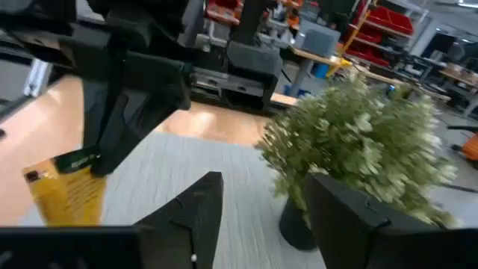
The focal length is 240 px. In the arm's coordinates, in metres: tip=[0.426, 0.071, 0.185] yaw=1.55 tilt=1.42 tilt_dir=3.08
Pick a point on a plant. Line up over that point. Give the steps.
Plant: at (358, 138)
Spot straight below the gripper: below the image
Gap right in the image ≈ 0.094 m
Gap up in the image ≈ 0.092 m
Image right, in the arm's axes = (cos(yaw), sin(yaw)) = (cos(1.55), sin(1.55)) = (0.021, 1.000)
Image up, in the arm's axes = (-sin(yaw), cos(yaw)) = (-1.000, 0.021)
Move = gap right · image right + gap up · image up = 0.094 · (0.021, 1.000) + 0.092 · (-1.000, 0.021) = (-0.090, 0.096) m
New position = tip + move = (0.426, 0.071) + (-0.090, 0.096) = (0.336, 0.167) m
Distance to move = √((-0.090)² + 0.096²) = 0.132 m
Lined up to begin with (within 0.02 m)? 0.132 ≥ 0.02, so no
